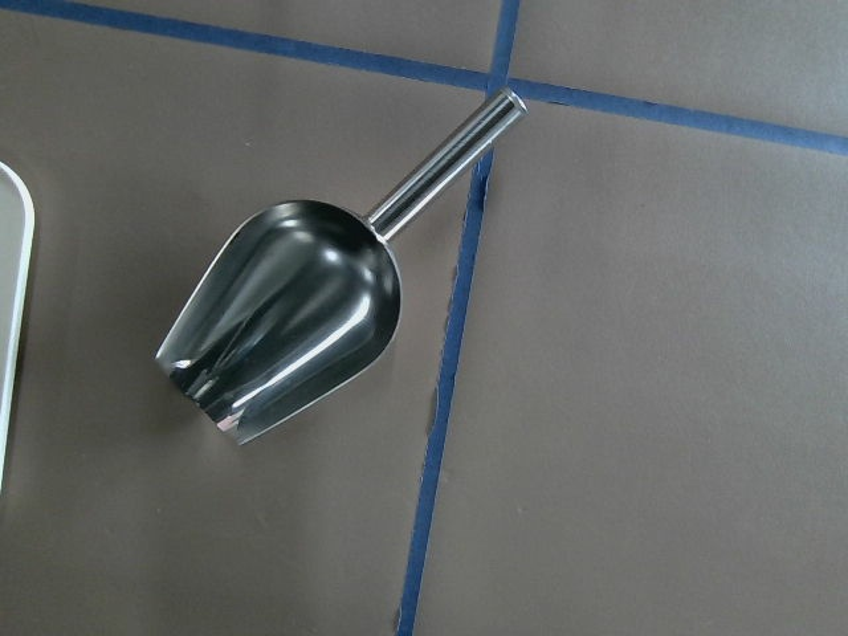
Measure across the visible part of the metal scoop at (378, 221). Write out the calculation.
Physical span ≈ 24.0 cm
Edges: (197, 403), (510, 90)
Apparent span = √((510 − 197)² + (403 − 90)²) = 443 px
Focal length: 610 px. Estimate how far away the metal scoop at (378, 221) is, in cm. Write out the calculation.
Distance from the camera = focal length × physical span / apparent span = 610 × 24.0 / 443 = 33.0 cm
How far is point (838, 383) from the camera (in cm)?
38.3
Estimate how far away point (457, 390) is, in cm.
37.3
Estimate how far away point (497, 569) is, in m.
0.383
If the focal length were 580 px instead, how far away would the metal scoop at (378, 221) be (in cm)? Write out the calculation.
Distance from the camera = focal length × physical span / apparent span = 580 × 24.0 / 443 = 31.4 cm
